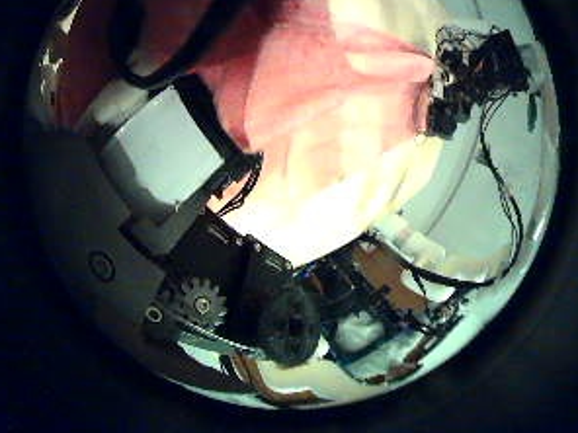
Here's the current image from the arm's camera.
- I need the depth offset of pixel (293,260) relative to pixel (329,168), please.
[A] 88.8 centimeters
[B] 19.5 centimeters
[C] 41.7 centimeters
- B
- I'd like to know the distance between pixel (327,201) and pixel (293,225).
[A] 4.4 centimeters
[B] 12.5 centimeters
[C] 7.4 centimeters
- C
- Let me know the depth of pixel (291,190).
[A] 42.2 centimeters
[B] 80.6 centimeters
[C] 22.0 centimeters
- C
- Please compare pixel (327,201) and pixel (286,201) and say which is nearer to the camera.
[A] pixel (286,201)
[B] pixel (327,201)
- A
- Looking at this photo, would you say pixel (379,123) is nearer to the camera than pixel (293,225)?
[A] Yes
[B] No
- A
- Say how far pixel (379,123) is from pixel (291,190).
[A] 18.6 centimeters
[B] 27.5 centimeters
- A
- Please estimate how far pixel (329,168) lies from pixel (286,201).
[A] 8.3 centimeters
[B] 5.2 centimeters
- A
